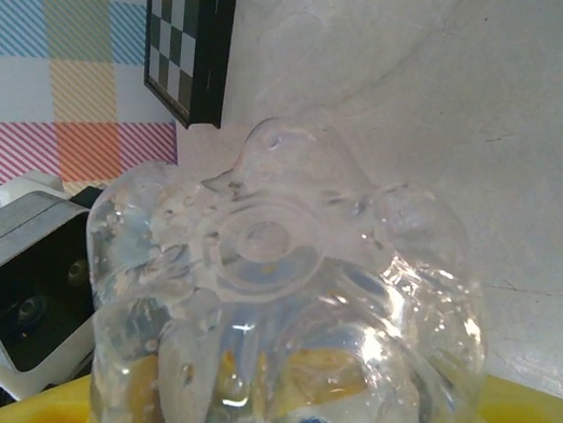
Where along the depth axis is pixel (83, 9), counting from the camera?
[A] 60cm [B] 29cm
A
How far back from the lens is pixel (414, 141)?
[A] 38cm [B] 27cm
B
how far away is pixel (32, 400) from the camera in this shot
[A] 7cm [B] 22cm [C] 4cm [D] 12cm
A
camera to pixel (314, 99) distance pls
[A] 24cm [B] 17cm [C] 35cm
C
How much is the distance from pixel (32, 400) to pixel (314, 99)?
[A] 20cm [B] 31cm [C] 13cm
B
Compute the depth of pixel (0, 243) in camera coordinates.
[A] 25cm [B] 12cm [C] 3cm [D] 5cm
B
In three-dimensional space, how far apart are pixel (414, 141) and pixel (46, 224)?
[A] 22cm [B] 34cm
A
